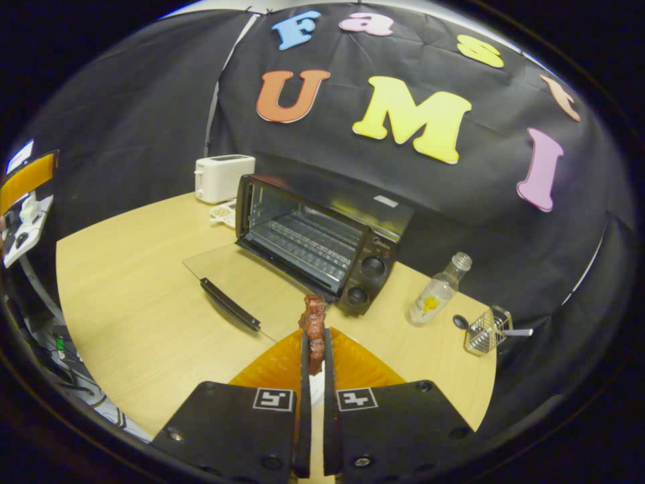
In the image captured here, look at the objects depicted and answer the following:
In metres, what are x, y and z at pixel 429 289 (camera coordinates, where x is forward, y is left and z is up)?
(0.380, -0.214, -0.105)

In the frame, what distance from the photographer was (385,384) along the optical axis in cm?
7.1

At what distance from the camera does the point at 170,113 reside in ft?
1.97

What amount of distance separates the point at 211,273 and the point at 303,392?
16.23 inches

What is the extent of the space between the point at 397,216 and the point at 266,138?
62.8cm

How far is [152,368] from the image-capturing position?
18.9 centimetres

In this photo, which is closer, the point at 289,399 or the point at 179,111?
the point at 289,399

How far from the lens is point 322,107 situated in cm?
60.7

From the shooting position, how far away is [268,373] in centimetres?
8.0

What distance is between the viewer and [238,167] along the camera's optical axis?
2.250 ft

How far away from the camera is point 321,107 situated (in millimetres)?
610

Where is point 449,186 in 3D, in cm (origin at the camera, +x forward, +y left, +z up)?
(55.7, -38.8, 19.3)

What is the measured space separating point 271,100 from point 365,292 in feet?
2.70

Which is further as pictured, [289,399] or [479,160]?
[479,160]

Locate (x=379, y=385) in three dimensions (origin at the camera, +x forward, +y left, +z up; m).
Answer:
(0.070, -0.025, -0.069)

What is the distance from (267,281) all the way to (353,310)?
0.19 metres

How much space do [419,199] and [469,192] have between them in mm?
171

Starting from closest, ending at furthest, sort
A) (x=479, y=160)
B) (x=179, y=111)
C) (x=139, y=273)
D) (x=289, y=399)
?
1. (x=289, y=399)
2. (x=139, y=273)
3. (x=479, y=160)
4. (x=179, y=111)

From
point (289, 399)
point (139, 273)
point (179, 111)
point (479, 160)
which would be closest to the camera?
point (289, 399)

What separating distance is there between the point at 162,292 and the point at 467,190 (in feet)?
2.75

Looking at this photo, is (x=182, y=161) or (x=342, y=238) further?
(x=182, y=161)

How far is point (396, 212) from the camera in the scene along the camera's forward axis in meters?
0.43

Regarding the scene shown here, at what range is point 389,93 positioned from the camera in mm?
509
